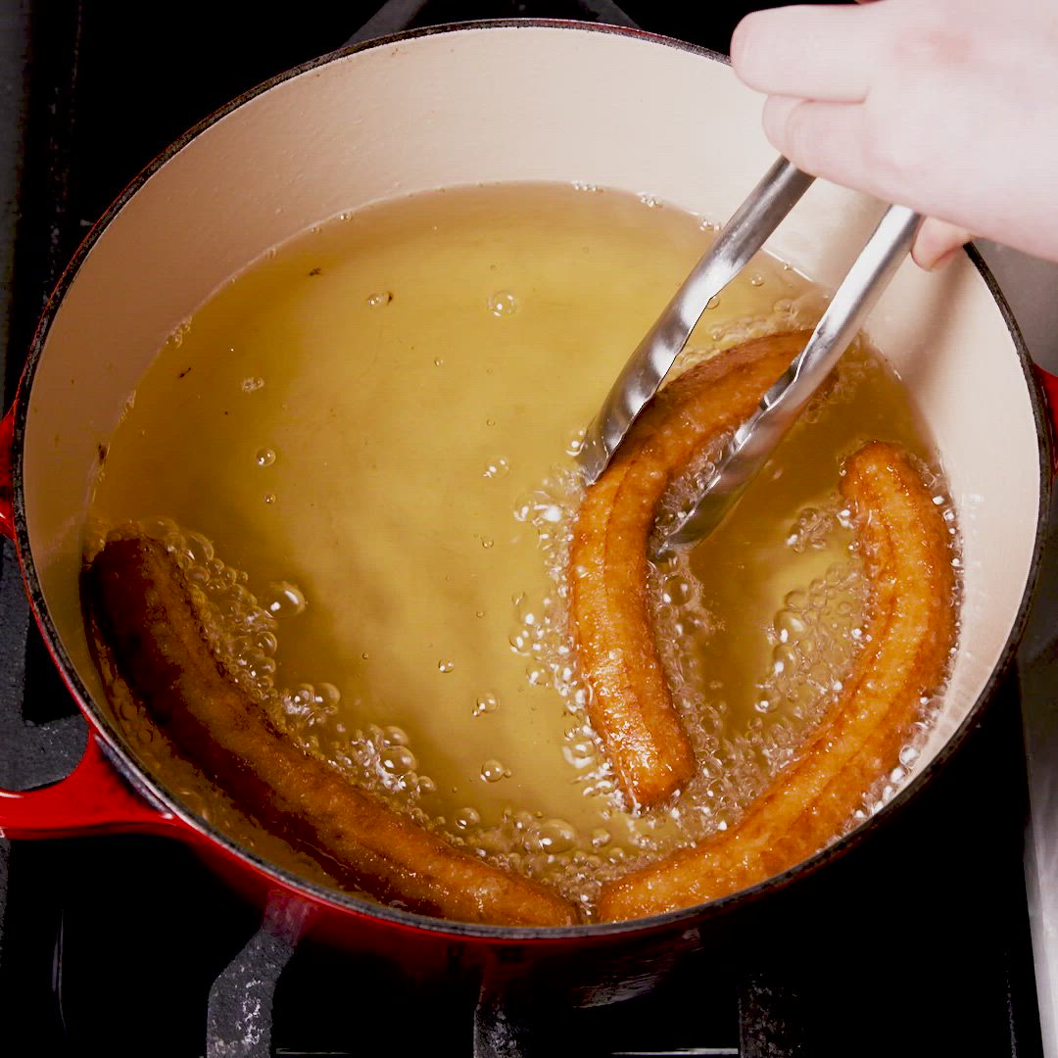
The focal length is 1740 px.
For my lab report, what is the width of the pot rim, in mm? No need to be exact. 236 millimetres
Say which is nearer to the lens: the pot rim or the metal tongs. the pot rim
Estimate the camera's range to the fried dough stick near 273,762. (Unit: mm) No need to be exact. 459 millimetres
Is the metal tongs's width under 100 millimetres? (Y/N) Y
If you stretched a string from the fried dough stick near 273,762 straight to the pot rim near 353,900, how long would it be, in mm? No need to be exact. 70 millimetres
